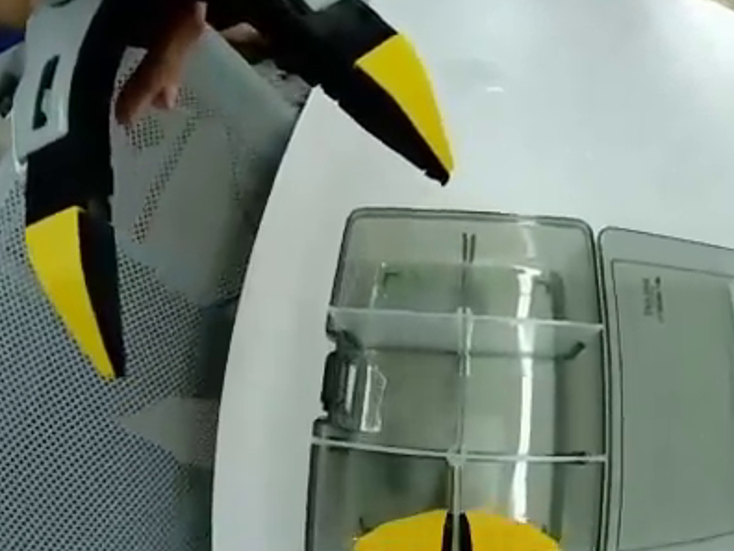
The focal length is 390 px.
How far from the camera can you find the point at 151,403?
0.213 metres

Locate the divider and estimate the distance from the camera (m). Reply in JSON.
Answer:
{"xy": [455, 490], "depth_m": 0.161}

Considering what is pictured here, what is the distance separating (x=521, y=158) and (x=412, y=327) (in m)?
0.152

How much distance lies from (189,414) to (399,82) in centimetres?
22.5

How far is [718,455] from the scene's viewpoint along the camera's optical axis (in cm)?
11.4

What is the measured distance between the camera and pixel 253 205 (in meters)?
0.286

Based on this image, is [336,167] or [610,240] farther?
[336,167]

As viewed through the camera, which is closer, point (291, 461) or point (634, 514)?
point (634, 514)

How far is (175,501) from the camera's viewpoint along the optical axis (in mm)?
197

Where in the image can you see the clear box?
(375, 425)

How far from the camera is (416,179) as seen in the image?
0.249 m

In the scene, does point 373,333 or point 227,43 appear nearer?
point 373,333

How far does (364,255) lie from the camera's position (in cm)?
19.8

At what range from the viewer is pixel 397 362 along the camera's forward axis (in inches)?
7.68

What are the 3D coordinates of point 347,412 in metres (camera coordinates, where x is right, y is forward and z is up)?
(-0.010, 0.169, -0.061)

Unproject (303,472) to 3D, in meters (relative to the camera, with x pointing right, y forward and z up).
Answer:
(-0.036, 0.182, -0.099)

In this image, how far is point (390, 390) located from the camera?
190 mm

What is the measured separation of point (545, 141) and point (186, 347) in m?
0.282

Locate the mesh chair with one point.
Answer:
[60, 499]

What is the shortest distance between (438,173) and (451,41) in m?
0.287
